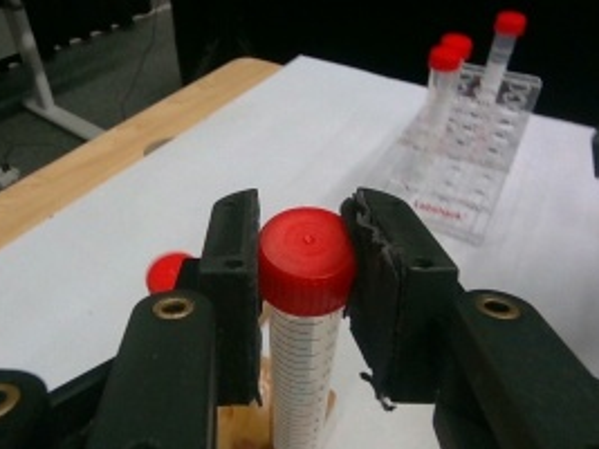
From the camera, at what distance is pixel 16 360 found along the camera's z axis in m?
0.29

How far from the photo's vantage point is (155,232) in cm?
38.4

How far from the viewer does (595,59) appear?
83.0cm

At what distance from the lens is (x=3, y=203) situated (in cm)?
43.4

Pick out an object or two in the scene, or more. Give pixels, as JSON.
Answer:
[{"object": "clear graduated tube", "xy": [303, 340]}]

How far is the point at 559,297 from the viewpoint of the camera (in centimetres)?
35.0

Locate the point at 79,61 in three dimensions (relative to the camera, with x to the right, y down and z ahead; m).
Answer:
(-0.999, -0.739, 2.119)

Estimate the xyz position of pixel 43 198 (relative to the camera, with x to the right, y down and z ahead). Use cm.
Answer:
(-24.2, -2.4, 44.2)

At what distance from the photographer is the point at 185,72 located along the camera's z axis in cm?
157.9

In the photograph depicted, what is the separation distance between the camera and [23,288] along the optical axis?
1.093ft

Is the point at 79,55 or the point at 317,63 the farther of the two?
the point at 79,55

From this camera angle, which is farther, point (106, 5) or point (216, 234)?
point (106, 5)

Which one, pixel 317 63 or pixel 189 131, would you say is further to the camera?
pixel 317 63

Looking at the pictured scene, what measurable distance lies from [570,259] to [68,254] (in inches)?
14.90

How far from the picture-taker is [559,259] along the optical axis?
0.38m

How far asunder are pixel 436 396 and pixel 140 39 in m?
2.56

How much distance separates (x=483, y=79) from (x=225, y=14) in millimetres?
1202

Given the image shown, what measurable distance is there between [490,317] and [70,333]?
0.991 feet
